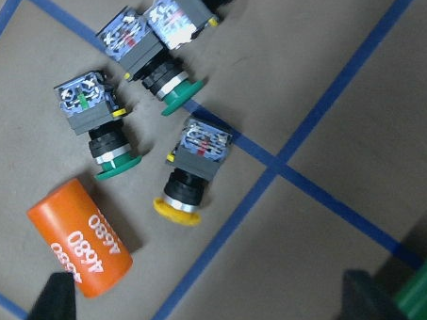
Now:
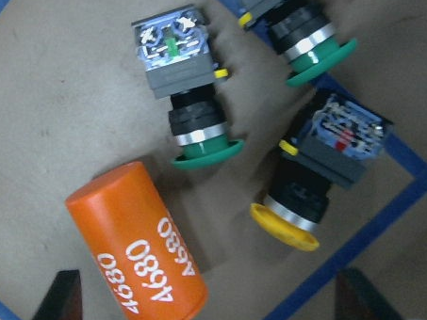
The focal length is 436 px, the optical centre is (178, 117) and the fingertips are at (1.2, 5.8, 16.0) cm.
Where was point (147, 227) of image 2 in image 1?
[80, 222]
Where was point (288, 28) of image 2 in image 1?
[153, 80]
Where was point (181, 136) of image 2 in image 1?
[98, 158]
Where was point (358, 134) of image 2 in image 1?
[210, 143]
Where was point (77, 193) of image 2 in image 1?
[35, 204]
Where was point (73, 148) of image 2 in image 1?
[32, 174]
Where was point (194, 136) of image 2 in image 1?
[106, 156]
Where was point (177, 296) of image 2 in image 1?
[106, 268]
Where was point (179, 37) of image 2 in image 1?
[86, 92]
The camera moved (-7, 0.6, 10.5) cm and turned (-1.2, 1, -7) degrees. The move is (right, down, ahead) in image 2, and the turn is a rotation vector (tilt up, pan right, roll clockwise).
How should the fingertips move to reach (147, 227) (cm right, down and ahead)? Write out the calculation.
In image 1: (80, 222)
Lens distortion: small
Without the rotation = (80, 222) rotated by (1.2, -1, 7) degrees = (61, 200)
Disparity in x = 61 − 147 = -86 px
Pixels from centre = 61 − 178 = -117 px
Depth = (focal length × move right − pixels from centre × move ahead) / disparity = (436 × (-7) − (-117) × 10.5) / (-86) = (-3052 − (-1228.5)) / (-86) = -1823.5 / (-86) = 21.2 cm
Right of the camera = (x − centre x) × depth / focal length = (147 − 178) × 21.2 / 436 = -1.5 cm
Down from the camera = (y − centre y) × depth / focal length = (227 − 117) × 21.2 / 436 = 5.3 cm
From the fingertips = (right, down, depth) − fingertips = (-1.5, 5.3, 21.2) − (1.2, 5.8, 16.0) = (-2.7, -0.5, 5.2) cm
Between the fingers? no
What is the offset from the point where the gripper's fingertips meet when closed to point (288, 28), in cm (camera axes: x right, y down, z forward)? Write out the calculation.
In image 1: (153, 80)
Lens distortion: small
Without the rotation = (153, 80) rotated by (1.2, -1, 7) degrees = (151, 68)
Disparity in x = 151 − 288 = -137 px
Pixels from centre = 151 − 178 = -27 px
Depth = (focal length × move right − pixels from centre × move ahead) / disparity = (436 × (-7) − (-27) × 10.5) / (-137) = (-3052 − (-283.5)) / (-137) = -2768.5 / (-137) = 20.2 cm
Right of the camera = (x − centre x) × depth / focal length = (288 − 178) × 20.2 / 436 = 5.1 cm
Down from the camera = (y − centre y) × depth / focal length = (28 − 117) × 20.2 / 436 = -4.1 cm
From the fingertips = (right, down, depth) − fingertips = (5.1, -4.1, 20.2) − (1.2, 5.8, 16.0) = (3.9, -9.9, 4.2) cm
Between the fingers? no
